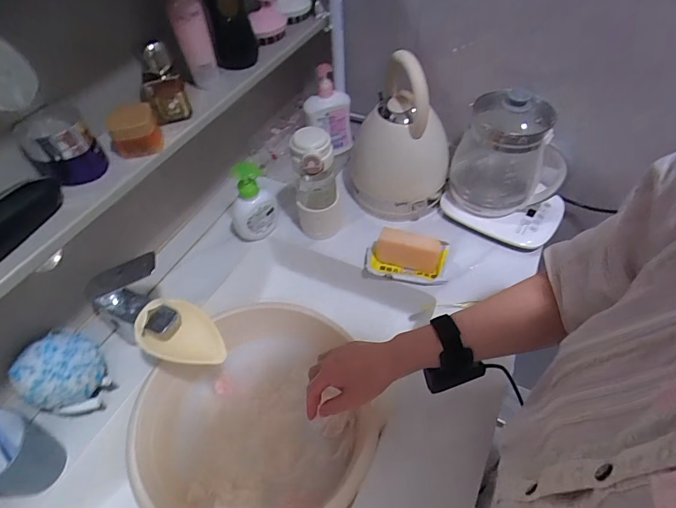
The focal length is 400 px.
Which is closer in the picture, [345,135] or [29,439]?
[29,439]

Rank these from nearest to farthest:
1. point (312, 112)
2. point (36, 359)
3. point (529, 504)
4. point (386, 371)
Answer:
1. point (529, 504)
2. point (386, 371)
3. point (36, 359)
4. point (312, 112)

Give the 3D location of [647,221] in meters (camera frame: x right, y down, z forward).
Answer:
(0.242, -0.025, 0.312)

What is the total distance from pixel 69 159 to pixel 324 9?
553mm

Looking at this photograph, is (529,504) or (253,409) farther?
(253,409)

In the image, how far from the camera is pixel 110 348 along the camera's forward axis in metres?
0.64

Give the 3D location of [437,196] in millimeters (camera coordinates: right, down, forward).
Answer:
(199, -114, 794)

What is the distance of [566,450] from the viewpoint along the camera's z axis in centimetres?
30.2

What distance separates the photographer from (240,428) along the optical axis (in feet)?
2.06

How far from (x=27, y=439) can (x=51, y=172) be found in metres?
0.35

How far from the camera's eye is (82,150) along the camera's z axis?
17.72 inches

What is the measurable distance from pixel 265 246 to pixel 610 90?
2.451 ft

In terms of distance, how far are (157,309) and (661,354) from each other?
54.5 centimetres

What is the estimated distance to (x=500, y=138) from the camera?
64.0 centimetres

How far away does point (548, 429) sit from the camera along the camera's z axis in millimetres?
333

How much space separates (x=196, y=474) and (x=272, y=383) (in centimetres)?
16.6

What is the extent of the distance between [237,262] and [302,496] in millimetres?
406

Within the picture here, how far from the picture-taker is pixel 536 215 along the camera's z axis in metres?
0.75

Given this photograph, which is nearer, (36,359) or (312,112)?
(36,359)

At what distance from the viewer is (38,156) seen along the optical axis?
44.1 cm

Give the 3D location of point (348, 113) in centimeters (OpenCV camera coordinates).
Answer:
(2.3, -30.1, 85.9)

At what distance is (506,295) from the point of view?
1.521 ft

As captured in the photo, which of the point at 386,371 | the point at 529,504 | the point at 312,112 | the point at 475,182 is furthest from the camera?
the point at 312,112
